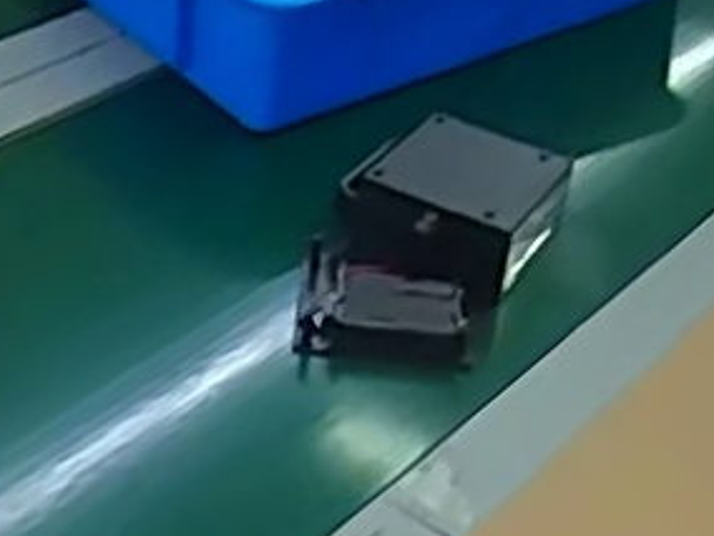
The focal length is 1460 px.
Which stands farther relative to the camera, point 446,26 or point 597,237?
point 446,26

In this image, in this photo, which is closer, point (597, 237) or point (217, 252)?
point (597, 237)

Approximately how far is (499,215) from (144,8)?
0.264 meters

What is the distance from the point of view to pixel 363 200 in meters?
0.711

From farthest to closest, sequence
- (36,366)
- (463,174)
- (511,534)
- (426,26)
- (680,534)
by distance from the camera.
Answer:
(511,534) > (680,534) > (36,366) > (426,26) > (463,174)

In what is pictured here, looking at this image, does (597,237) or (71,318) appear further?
(71,318)

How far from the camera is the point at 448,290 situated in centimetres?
68.2

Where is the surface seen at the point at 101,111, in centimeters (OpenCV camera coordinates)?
(-15.1, -9.2, 85.5)

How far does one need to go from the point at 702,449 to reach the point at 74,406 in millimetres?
399

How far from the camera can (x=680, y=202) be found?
30.61 inches

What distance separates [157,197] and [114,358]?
112mm

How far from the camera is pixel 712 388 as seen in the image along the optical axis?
89.8 centimetres

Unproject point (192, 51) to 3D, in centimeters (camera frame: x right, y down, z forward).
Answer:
(-9.2, -12.1, 81.2)

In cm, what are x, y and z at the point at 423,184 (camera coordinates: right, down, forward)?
(3.2, -4.0, 70.4)

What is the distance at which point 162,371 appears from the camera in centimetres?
90.6

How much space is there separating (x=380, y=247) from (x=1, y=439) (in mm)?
354

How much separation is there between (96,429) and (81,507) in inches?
2.21

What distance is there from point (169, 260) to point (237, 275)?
0.138 ft

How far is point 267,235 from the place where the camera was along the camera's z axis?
0.887 meters

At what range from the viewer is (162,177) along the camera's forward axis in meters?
0.864

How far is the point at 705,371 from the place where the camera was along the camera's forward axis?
0.891 meters

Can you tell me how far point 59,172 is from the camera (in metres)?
0.870

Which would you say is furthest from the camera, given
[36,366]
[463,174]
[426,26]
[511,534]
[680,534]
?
[511,534]
